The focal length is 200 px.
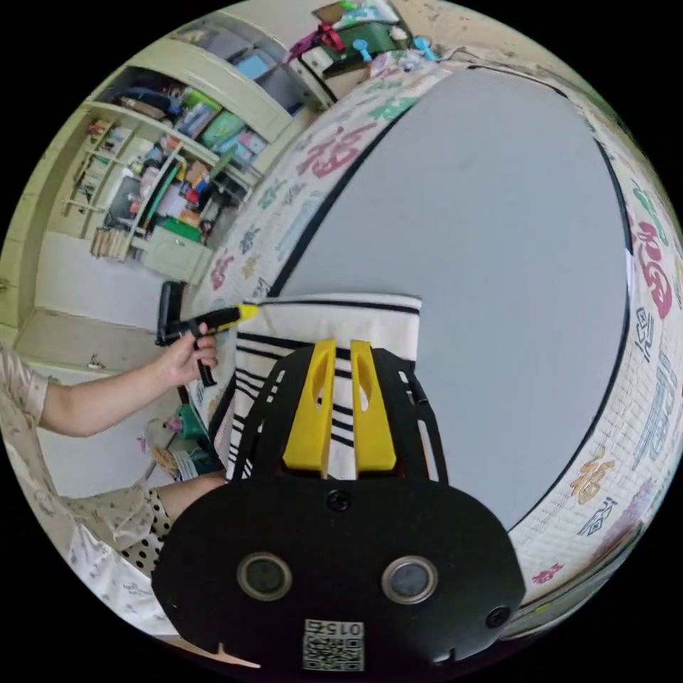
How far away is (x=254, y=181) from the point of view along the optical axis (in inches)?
73.98

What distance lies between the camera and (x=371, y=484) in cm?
4.9

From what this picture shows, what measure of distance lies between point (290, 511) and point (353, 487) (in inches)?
0.73

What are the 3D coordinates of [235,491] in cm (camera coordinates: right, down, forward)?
(-3.1, 4.1, 4.5)

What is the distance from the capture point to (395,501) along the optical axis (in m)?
0.045

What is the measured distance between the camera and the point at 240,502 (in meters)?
0.042

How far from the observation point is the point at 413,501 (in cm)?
4.4

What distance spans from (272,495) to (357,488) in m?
0.024

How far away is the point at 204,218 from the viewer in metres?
2.135

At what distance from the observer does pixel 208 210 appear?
2.087 metres

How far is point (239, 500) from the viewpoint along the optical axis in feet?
0.141

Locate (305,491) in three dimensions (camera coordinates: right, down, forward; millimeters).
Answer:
(-10, 39, 47)

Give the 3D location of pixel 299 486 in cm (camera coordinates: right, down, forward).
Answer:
(-1.2, 3.8, 4.8)

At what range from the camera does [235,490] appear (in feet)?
0.149
